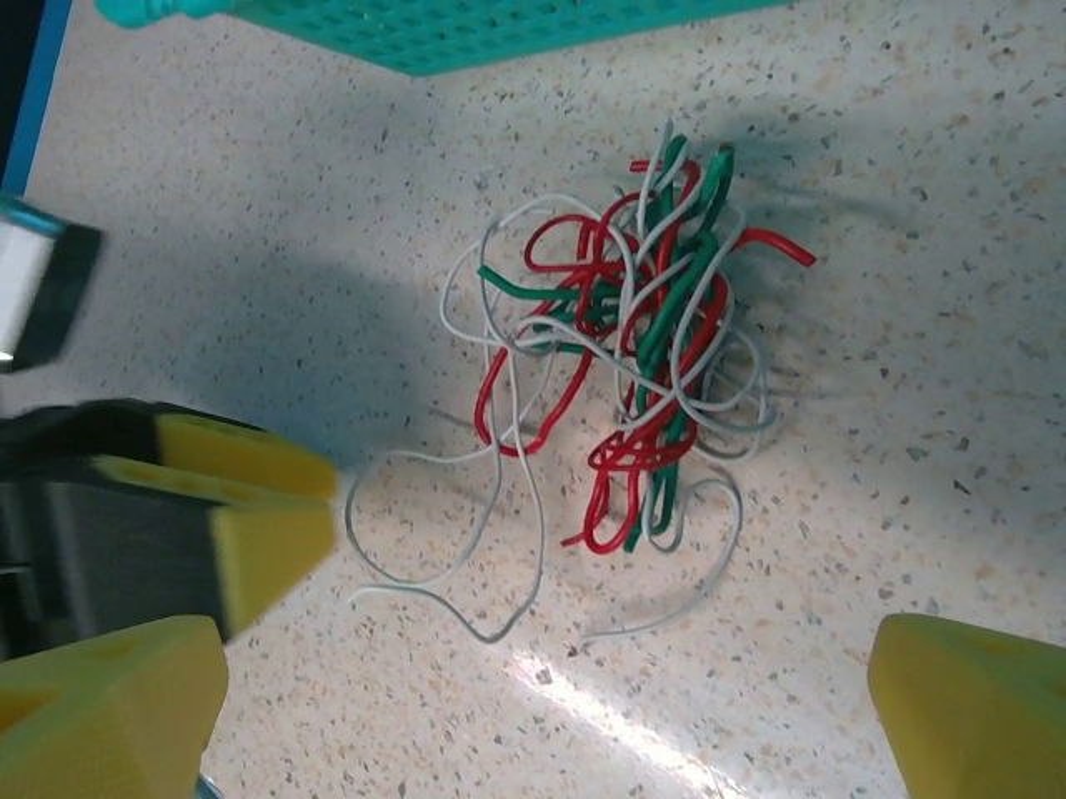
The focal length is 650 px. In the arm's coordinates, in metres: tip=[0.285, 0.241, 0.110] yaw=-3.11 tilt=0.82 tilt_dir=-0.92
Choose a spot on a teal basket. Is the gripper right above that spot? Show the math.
Teal basket: pixel (417, 37)
Spot straight below the gripper: (739, 589)
Error right in the image ≈ -0.083 m
Error up in the image ≈ 0.177 m
Image right, in the arm's axes = (cos(yaw), sin(yaw)) = (cos(-3.11), sin(-3.11)) = (-1.000, -0.032)
Image up, in the arm's axes = (-sin(yaw), cos(yaw)) = (0.032, -1.000)
Move = error right × image right + error up × image up = -0.083 × (-1.000, -0.032) + 0.177 × (0.032, -1.000) = (0.089, -0.174) m
Target = tip + move = (0.285, 0.241) + (0.089, -0.174) = (0.374, 0.067) m
Length of the move = √(0.089² + (-0.174)²) = 0.195 m
Lined up (within 0.02 m)? 0.195 ≥ 0.02, so no
